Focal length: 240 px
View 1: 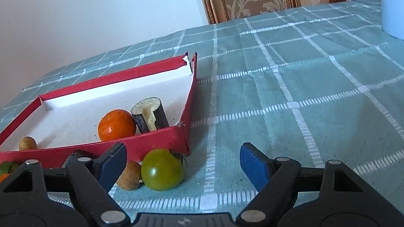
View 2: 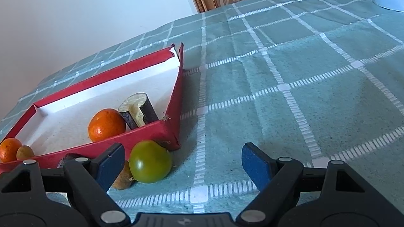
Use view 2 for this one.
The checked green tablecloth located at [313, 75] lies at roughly 22.4 centimetres from the camera.
